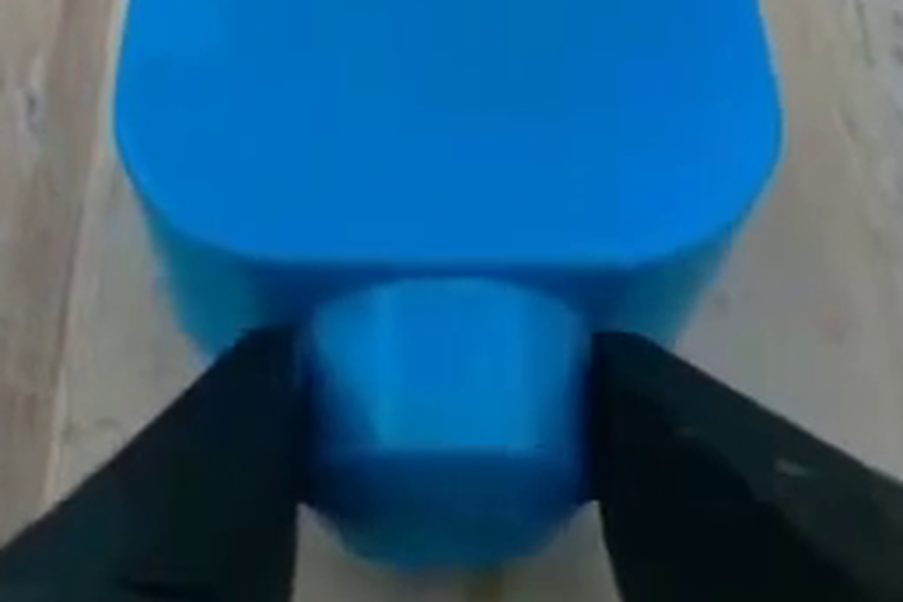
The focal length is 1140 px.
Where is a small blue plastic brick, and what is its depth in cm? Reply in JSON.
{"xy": [453, 138], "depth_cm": 10.0}
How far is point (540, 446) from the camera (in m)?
0.09
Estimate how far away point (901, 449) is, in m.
0.12
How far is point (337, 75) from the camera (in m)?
0.10
